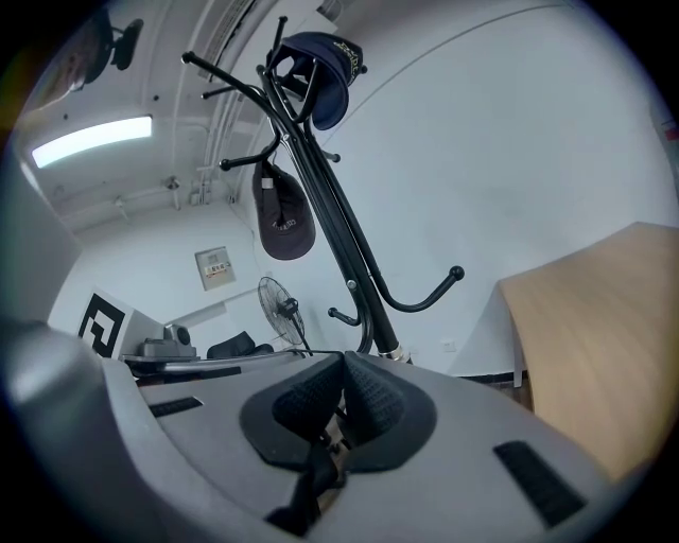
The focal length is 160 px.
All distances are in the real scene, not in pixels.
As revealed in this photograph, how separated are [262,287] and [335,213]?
5.673 feet

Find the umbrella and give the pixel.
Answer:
(313,468)

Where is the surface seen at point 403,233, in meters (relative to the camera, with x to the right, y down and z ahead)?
(0.381, -0.254, 0.951)

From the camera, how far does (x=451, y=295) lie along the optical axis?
859 millimetres

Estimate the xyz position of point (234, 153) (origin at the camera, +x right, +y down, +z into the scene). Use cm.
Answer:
(-144.4, -162.8, 160.9)

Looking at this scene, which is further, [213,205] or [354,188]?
[213,205]

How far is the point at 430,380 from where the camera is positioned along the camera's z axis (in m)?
0.060

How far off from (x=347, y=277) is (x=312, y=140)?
0.723ft

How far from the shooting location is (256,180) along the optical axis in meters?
0.357

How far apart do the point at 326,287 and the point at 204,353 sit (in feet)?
6.284

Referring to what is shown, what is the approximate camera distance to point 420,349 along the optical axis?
1.090m

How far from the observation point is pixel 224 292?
1.998 m

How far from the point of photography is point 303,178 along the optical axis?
0.203m

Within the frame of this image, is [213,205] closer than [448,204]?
No

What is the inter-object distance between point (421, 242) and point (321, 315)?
4.349ft

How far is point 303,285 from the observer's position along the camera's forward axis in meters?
1.840

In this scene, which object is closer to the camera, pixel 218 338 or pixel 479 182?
pixel 479 182

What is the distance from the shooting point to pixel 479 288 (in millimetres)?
747
